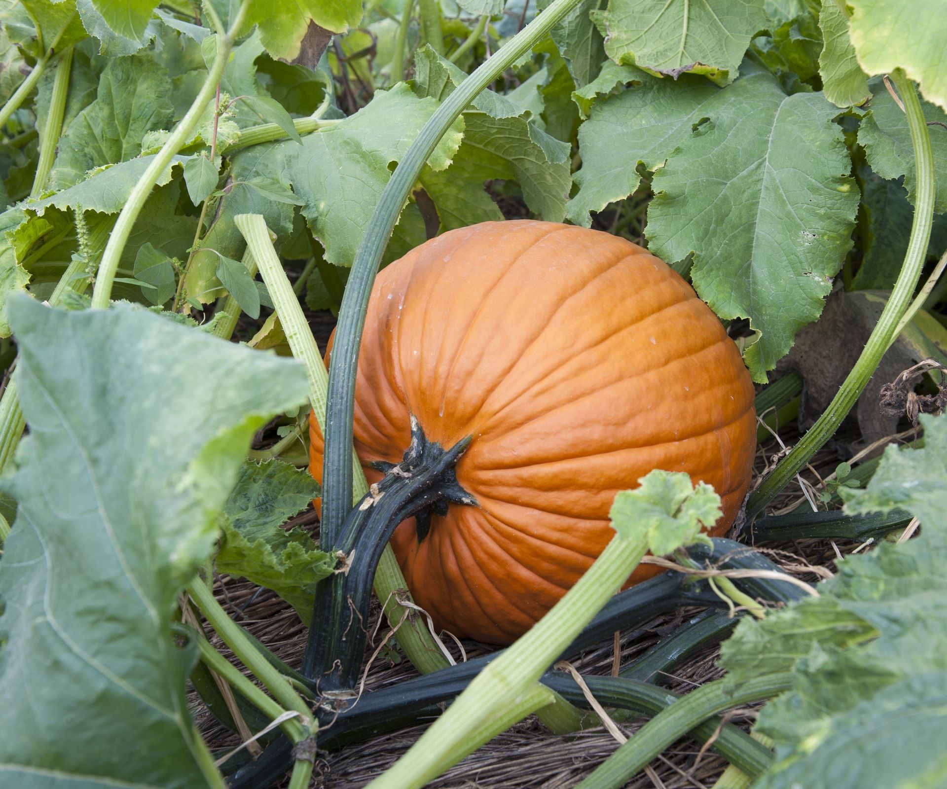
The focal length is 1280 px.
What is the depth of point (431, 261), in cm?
96.3
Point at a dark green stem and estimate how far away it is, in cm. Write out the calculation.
Pixel: (887, 314)
Opposite edges: (750, 519), (917, 95)
Size in the image = sqrt((917 - 750)**2 + (519 - 95)**2) = 456 px
Real size ~ 32.4 cm
Depth = focal length * real size / size in the image = 1280 * 32.4 / 456 = 90.9 cm
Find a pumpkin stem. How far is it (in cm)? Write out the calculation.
Pixel: (367, 549)
Opposite edges: (311, 677), (435, 442)
Size in the image = sqrt((435 - 311)**2 + (677 - 442)**2) = 266 px
Real size ~ 17.4 cm
Depth = focal length * real size / size in the image = 1280 * 17.4 / 266 = 83.7 cm
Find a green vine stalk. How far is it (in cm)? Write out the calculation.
Pixel: (318, 396)
Opposite edges: (250, 214), (428, 672)
Size in the image = sqrt((428 - 250)**2 + (672 - 214)**2) = 491 px
Real size ~ 34.6 cm
Depth = focal length * real size / size in the image = 1280 * 34.6 / 491 = 90.2 cm
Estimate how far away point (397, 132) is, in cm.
103.1
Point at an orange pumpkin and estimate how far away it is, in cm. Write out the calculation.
Pixel: (541, 406)
Opposite edges: (416, 599), (643, 251)
Size in the image = sqrt((643 - 416)**2 + (599 - 251)**2) = 415 px
Real size ~ 29.5 cm
Depth = focal length * real size / size in the image = 1280 * 29.5 / 415 = 91.0 cm
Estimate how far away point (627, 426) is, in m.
0.878
